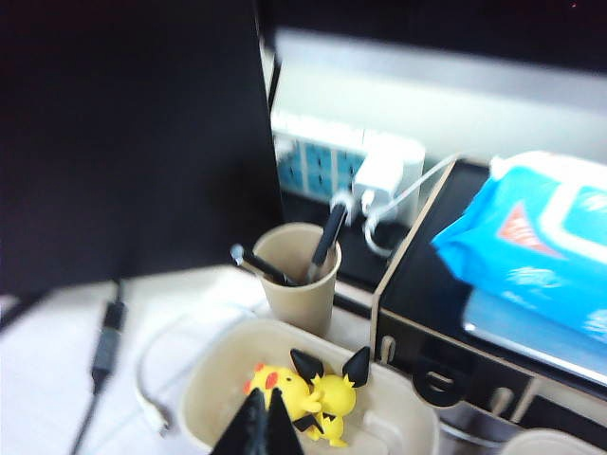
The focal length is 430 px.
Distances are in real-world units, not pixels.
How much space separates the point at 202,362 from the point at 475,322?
21.0 centimetres

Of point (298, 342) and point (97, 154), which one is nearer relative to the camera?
point (97, 154)

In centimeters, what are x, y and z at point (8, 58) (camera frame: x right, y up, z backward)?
(-18.1, 10.1, -25.8)

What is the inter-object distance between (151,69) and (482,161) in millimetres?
292

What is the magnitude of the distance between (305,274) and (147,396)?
0.574 feet

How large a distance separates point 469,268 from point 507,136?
0.198m

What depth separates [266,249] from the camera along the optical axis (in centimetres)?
38.0

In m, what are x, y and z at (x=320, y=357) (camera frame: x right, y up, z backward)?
(0.009, -0.106, -0.349)

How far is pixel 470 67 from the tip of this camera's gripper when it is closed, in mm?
206

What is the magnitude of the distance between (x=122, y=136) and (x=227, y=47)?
0.101 meters

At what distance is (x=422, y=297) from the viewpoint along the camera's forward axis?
299mm

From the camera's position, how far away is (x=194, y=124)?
30.7cm

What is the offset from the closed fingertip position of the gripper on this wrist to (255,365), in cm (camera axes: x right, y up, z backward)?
(-3.7, -8.3, -27.7)

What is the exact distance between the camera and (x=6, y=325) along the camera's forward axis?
445 mm

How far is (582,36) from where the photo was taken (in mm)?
199

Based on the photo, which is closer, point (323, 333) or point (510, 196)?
point (510, 196)

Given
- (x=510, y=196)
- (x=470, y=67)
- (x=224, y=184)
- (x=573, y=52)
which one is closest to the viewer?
(x=573, y=52)

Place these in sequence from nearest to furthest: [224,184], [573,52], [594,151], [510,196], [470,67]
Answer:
1. [573,52]
2. [470,67]
3. [510,196]
4. [224,184]
5. [594,151]

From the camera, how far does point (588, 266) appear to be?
246 millimetres

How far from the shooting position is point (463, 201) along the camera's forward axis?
14.30 inches

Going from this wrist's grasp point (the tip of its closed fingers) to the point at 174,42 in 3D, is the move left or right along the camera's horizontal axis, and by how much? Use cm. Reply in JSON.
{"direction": "left", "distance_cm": 7.4}

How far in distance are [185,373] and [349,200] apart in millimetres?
246

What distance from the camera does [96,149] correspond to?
0.312m

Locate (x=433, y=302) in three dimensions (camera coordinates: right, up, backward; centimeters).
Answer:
(8.5, -5.3, -29.5)

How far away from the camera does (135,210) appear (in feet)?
1.174

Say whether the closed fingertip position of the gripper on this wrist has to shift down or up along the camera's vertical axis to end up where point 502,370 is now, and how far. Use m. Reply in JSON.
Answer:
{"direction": "down", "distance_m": 0.054}

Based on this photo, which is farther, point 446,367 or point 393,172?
point 393,172
